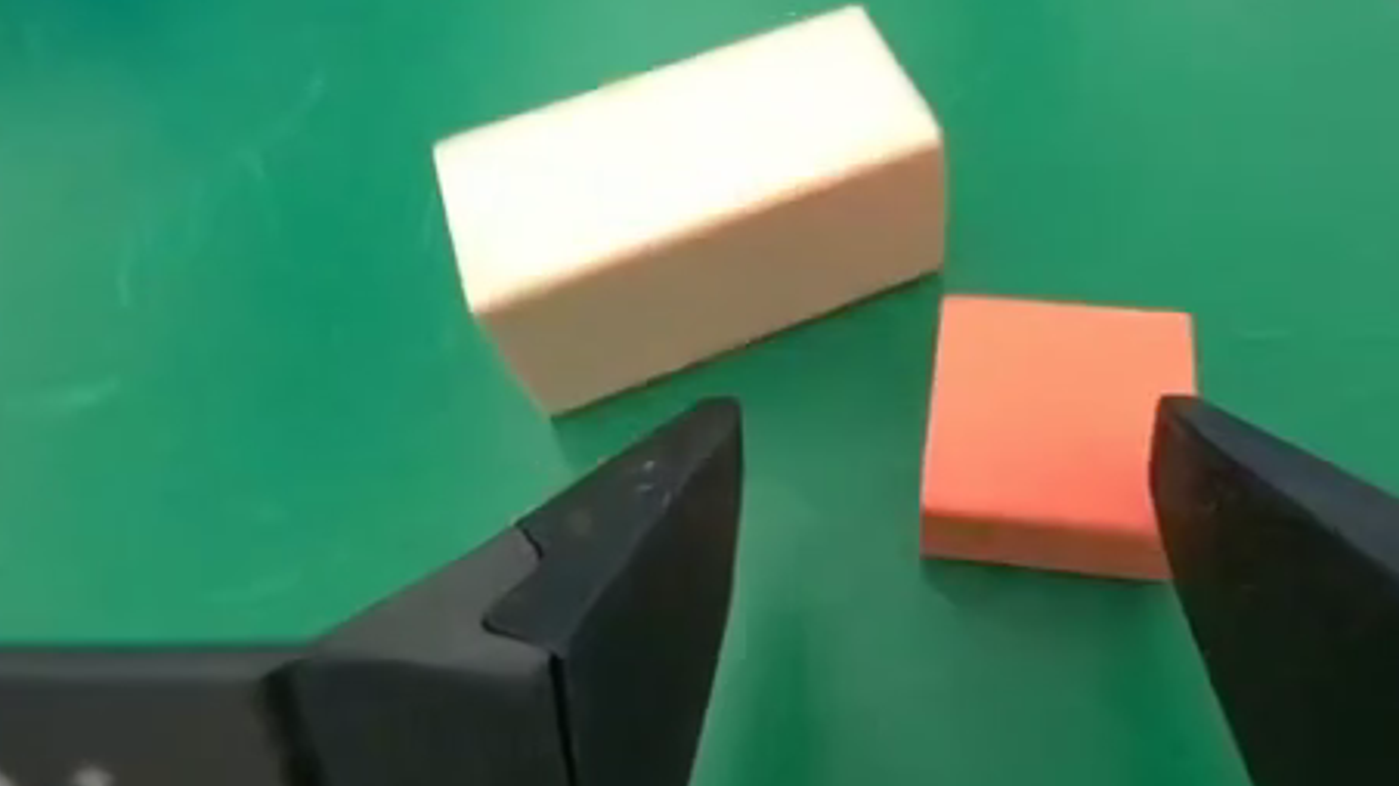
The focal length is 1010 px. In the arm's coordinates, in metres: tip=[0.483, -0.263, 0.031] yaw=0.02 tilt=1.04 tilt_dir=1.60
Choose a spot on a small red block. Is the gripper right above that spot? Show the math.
Small red block: pixel (1060, 437)
Where the gripper would land: (945, 471)
Error right in the image ≈ 0.013 m
Error up in the image ≈ 0.004 m
Image right, in the arm's axes = (cos(yaw), sin(yaw)) = (cos(0.02), sin(0.02)) = (1.000, 0.020)
Image up, in the arm's axes = (-sin(yaw), cos(yaw)) = (-0.020, 1.000)
Move = error right × image right + error up × image up = 0.013 × (1.000, 0.020) + 0.004 × (-0.020, 1.000) = (0.013, 0.004) m
Goal = tip + move = (0.483, -0.263) + (0.013, 0.004) = (0.496, -0.259) m
Length of the move = √(0.013² + 0.004²) = 0.014 m
Lined up (within 0.02 m)? 0.014 < 0.02, so yes
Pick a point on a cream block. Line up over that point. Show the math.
Cream block: pixel (691, 199)
Where the gripper would land: (945, 471)
Error right in the image ≈ -0.029 m
Error up in the image ≈ 0.030 m
Image right, in the arm's axes = (cos(yaw), sin(yaw)) = (cos(0.02), sin(0.02)) = (1.000, 0.020)
Image up, in the arm's axes = (-sin(yaw), cos(yaw)) = (-0.020, 1.000)
Move = error right × image right + error up × image up = -0.029 × (1.000, 0.020) + 0.030 × (-0.020, 1.000) = (-0.030, 0.029) m
Goal = tip + move = (0.483, -0.263) + (-0.030, 0.029) = (0.453, -0.234) m
Length of the move = √((-0.030)² + 0.029²) = 0.042 m
Lined up already (within 0.02 m)? 0.042 ≥ 0.02, so no
